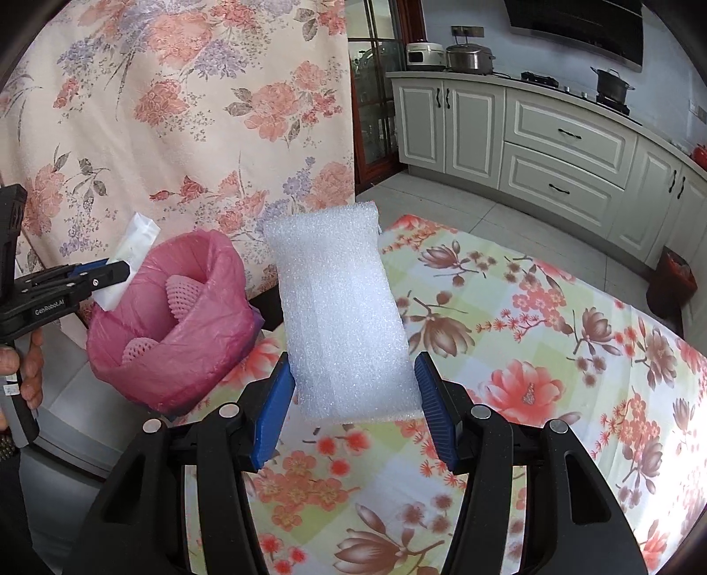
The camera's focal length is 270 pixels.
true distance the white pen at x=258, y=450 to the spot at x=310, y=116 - can't see any white pen
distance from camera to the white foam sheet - 4.6 inches
